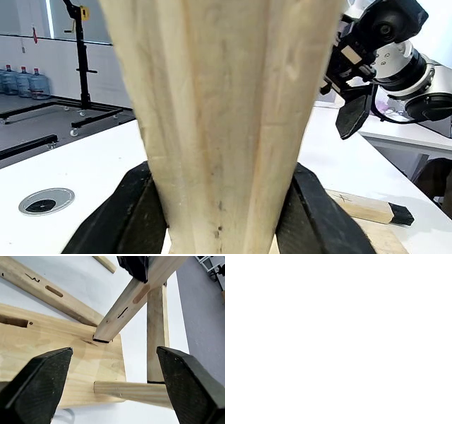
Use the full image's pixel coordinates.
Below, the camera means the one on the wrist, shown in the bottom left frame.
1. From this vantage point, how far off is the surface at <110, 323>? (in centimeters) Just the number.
22.2
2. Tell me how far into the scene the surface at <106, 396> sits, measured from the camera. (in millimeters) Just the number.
215
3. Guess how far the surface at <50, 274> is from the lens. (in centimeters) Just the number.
27.7
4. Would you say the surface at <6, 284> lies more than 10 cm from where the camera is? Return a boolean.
True
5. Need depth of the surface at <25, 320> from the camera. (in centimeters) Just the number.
19.2
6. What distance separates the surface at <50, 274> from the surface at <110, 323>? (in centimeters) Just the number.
18.1
